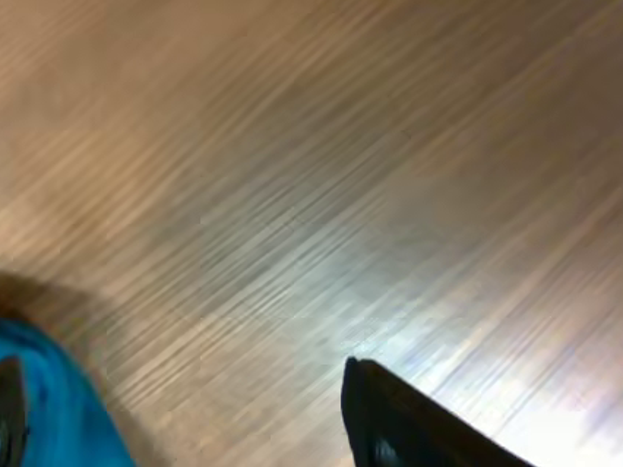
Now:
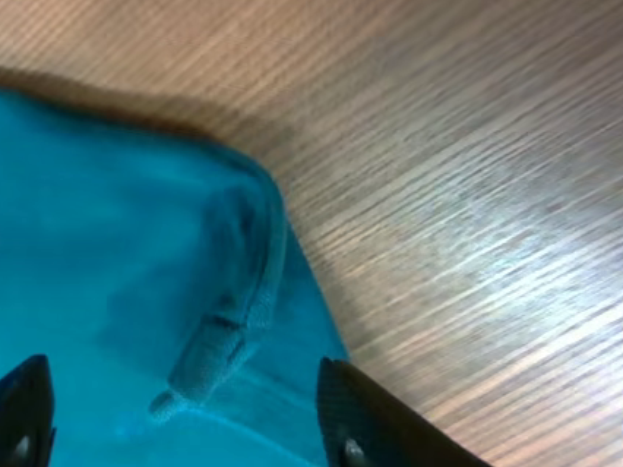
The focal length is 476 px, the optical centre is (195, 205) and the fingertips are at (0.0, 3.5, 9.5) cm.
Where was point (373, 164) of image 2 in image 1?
[167, 319]
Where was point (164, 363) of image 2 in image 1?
out of view
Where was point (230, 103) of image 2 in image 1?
[22, 271]
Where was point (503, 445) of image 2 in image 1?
out of view
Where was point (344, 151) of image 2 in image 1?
[138, 309]
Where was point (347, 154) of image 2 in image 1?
[141, 312]
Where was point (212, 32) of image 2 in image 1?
[1, 206]
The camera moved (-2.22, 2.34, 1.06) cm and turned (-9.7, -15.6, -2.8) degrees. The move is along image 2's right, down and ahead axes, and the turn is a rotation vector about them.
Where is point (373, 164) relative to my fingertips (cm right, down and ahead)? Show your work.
Match in image 1: (167, 319)
Lens distortion: small
Without the rotation = (167, 319) rotated by (9.7, 15.6, 2.8) degrees = (294, 239)
Disparity in x = 294 − 373 = -79 px
Pixels from centre = 294 − 195 = 99 px
Depth = (focal length × move right − pixels from centre × move ahead) ÷ disparity = (476 × (-2.22) − 99 × 1.06) ÷ (-79) = (-1056.72 − 104.94) ÷ (-79) = -1161.66 ÷ (-79) = 14.7 cm
Right of the camera = (x − centre x) × depth ÷ focal length = (373 − 195) × 14.7 ÷ 476 = 5.5 cm
Down from the camera = (y − centre y) × depth ÷ focal length = (164 − 205) × 14.7 ÷ 476 = -1.3 cm
Offset = (right, down, depth) − fingertips = (5.5, -1.3, 14.7) − (0.0, 3.5, 9.5) = (5.5, -4.8, 5.2) cm
Between the fingers? no
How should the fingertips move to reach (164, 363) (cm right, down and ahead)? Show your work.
Match in image 1: out of view, so can't triangulate
Depth ≈ 16.3 cm
Right of the camera = (x − centre x) × depth ÷ focal length = (164 − 195) × 16.3 ÷ 476 = -1.1 cm
Down from the camera = (y − centre y) × depth ÷ focal length = (363 − 205) × 16.3 ÷ 476 = 5.4 cm
Offset = (right, down, depth) − fingertips = (-1.1, 5.4, 16.3) − (0.0, 3.5, 9.5) = (-1.1, 1.9, 6.8) cm
Between the fingers? no
